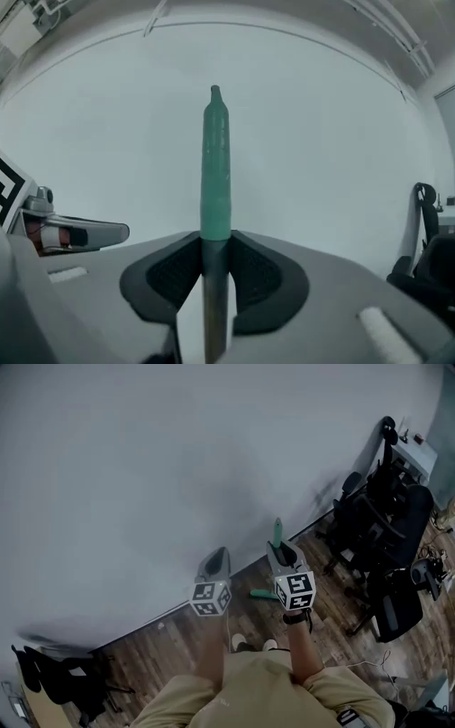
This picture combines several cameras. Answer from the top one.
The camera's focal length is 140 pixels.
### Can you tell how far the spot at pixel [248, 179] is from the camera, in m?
0.447

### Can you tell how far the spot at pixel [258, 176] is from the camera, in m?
0.452

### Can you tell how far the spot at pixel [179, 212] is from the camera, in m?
0.419

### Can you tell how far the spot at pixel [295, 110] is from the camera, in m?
0.467

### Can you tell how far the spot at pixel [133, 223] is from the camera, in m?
0.399

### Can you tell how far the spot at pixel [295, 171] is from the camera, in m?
0.469

